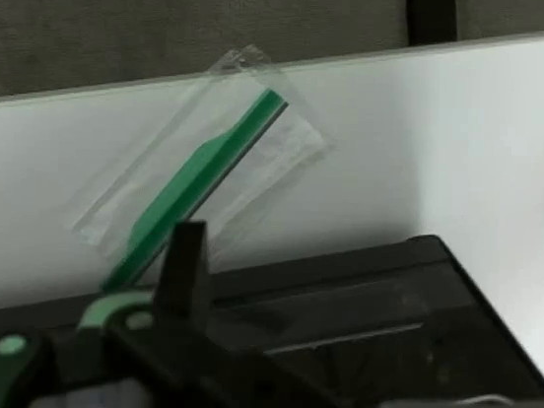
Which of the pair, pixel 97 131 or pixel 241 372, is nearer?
pixel 241 372

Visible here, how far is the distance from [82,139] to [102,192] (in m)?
0.037

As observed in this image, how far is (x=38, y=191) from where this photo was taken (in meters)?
0.439

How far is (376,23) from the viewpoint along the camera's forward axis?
127.0 cm

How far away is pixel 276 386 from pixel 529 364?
316mm

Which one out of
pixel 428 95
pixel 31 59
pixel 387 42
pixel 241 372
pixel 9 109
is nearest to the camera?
pixel 241 372

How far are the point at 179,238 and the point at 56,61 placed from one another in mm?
1099

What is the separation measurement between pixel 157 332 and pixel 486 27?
1.329 m

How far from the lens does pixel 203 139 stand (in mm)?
446

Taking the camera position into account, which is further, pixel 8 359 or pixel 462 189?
pixel 462 189

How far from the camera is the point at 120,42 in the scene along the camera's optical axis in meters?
1.180

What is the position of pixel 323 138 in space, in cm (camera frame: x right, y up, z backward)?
(3.3, 4.2, -46.4)

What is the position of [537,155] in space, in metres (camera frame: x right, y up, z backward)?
(0.184, 0.034, -0.500)

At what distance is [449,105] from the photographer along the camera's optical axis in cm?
47.3

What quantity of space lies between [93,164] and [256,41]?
0.838m

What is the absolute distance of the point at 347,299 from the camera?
42.3cm

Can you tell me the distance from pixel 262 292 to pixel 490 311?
0.132 m

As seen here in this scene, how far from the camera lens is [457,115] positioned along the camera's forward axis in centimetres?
47.7

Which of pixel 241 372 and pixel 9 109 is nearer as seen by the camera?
pixel 241 372

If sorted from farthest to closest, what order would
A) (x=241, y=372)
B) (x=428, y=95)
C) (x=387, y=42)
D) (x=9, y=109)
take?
(x=387, y=42) > (x=428, y=95) > (x=9, y=109) > (x=241, y=372)

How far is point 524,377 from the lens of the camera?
36.5 centimetres

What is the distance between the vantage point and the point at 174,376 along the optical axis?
0.322 feet

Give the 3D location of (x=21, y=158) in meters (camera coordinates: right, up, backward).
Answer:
(-0.149, 0.028, -0.429)
